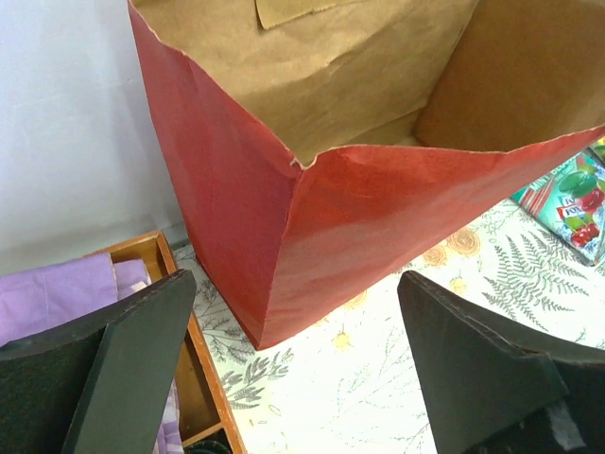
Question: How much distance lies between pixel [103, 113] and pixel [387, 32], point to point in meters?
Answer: 0.220 m.

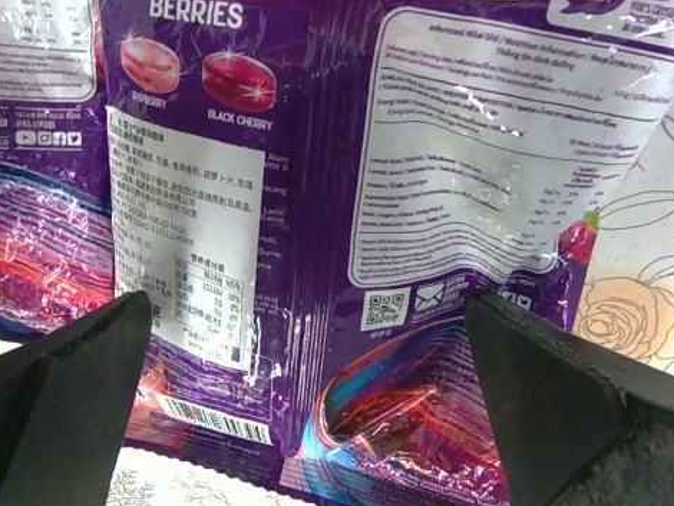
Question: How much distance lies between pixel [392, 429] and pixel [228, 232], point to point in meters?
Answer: 0.069 m.

